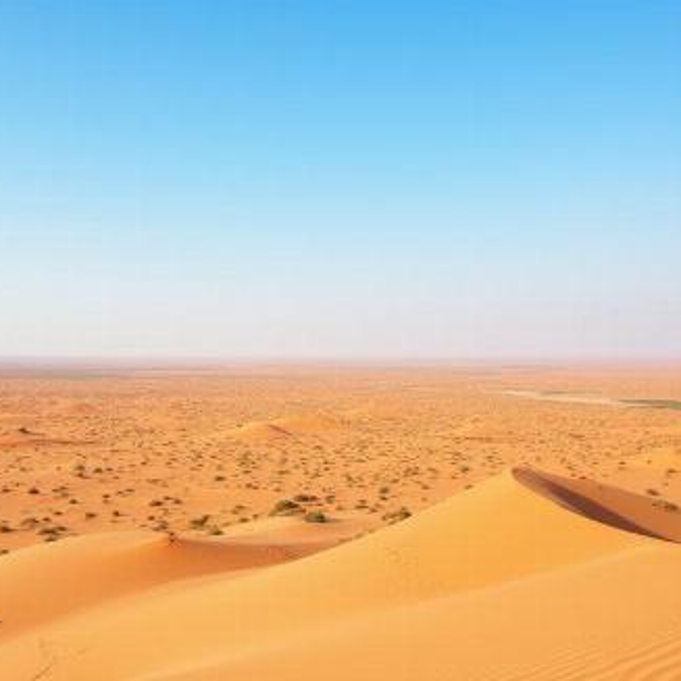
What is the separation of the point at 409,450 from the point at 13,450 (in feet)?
73.0

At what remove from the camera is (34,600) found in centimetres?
1468

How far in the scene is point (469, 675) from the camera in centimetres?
635

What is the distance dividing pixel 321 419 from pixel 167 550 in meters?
40.2

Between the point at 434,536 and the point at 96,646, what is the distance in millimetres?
6731

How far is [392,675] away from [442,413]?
65.4 meters

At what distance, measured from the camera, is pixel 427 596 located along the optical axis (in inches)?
504

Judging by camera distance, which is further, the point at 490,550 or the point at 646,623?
the point at 490,550

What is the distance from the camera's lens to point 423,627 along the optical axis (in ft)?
29.5

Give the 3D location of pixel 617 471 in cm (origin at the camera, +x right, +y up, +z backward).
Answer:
(1185, -575, -3615)

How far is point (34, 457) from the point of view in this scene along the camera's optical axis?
129 feet

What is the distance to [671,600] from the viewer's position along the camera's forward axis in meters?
8.87

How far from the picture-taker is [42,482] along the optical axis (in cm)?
3186

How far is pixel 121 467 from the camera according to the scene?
121ft

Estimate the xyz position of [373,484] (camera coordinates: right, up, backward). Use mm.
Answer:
(1267, -6039, -33092)

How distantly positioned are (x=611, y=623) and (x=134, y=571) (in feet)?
36.8

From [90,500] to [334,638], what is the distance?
21804 millimetres

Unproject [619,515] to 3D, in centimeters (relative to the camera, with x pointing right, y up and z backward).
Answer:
(649, -417, -1969)

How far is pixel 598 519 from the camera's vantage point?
56.6 ft

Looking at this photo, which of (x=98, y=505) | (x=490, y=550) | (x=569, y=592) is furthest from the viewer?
(x=98, y=505)

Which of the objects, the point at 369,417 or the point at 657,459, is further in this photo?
the point at 369,417

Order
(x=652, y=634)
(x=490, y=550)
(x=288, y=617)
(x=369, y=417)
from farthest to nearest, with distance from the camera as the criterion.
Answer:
(x=369, y=417) > (x=490, y=550) > (x=288, y=617) > (x=652, y=634)

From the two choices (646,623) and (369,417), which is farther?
(369,417)
